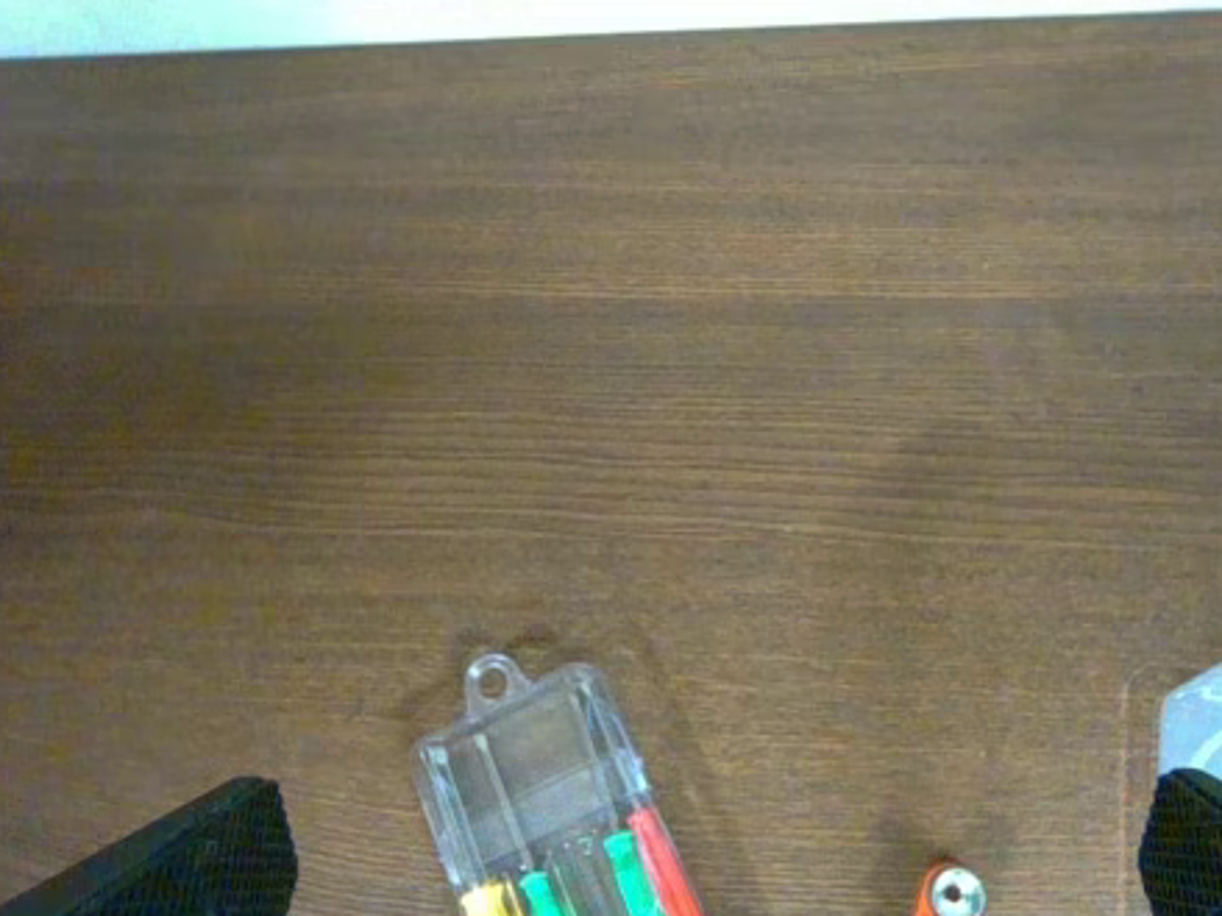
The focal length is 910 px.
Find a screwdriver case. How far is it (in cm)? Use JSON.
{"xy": [583, 909], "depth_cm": 29.8}
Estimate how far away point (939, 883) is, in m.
0.286
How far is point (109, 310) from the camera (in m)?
0.409
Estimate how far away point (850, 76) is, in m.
0.411
